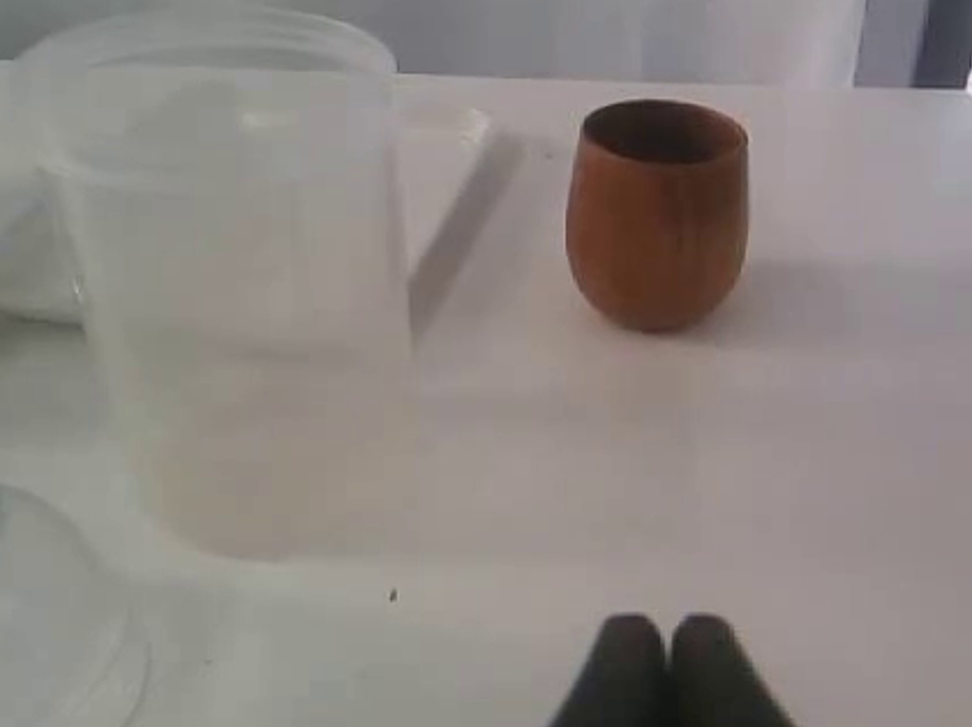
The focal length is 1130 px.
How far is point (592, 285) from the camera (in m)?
0.465
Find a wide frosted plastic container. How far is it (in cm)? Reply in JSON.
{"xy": [218, 144], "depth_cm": 29.8}
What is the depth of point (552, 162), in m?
0.617
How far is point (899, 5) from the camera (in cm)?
85.0
